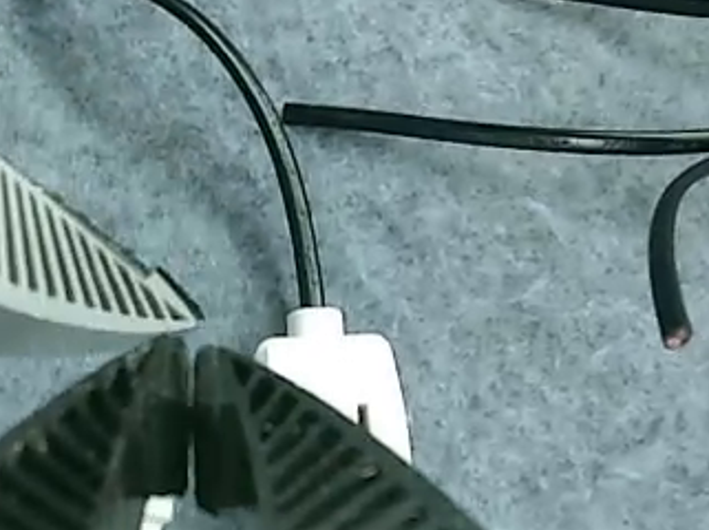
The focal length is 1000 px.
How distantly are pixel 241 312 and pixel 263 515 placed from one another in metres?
0.141

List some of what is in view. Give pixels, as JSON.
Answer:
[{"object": "white plug", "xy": [345, 376]}]

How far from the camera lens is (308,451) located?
0.108 m

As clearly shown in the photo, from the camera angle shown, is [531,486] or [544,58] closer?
[531,486]

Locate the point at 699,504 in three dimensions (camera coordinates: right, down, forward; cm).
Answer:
(7.7, 5.3, 23.5)

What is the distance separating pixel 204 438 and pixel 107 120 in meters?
0.151

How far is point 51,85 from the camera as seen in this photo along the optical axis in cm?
25.6

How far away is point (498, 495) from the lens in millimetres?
230

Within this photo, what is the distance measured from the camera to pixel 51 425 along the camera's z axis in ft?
0.357

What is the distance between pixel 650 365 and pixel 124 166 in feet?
0.452

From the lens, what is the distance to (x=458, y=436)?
0.767 feet

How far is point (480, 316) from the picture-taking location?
24.7 cm

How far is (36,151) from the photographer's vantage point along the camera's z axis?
0.812 ft

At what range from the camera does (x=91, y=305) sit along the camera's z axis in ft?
0.456

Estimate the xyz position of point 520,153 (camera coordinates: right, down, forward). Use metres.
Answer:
(0.044, -0.030, 0.268)

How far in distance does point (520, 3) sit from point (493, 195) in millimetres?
67
